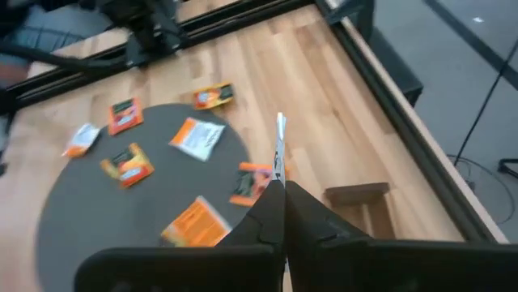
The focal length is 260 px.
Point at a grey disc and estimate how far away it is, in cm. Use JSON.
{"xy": [99, 216], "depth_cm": 42.0}
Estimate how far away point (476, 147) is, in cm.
113.2
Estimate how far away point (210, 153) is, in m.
0.433
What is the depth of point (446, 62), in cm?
137.1
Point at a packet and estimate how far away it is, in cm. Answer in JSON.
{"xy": [195, 140], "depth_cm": 44.6}
